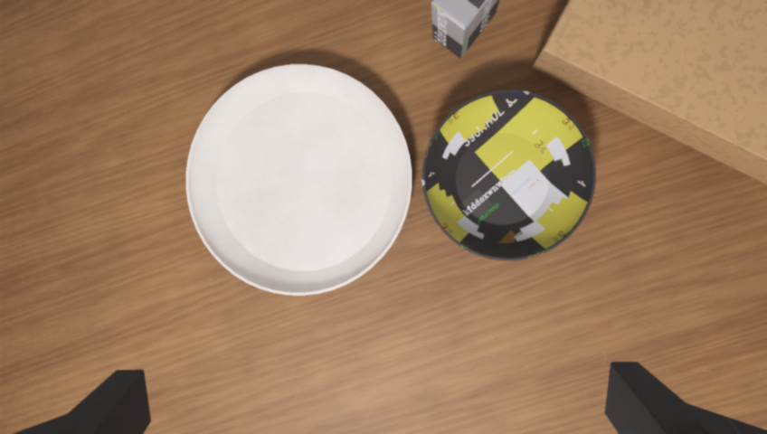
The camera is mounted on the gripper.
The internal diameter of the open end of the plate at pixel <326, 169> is 13.2 centimetres.
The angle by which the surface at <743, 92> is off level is 0 degrees.
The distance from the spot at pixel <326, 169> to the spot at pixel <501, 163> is 10.4 centimetres.
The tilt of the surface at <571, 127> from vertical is 23 degrees.
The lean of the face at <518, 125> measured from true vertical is 44 degrees.
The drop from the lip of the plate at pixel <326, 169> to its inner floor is 1.4 centimetres.
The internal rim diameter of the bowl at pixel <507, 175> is 8.8 centimetres.
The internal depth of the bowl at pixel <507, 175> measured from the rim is 2.5 centimetres.
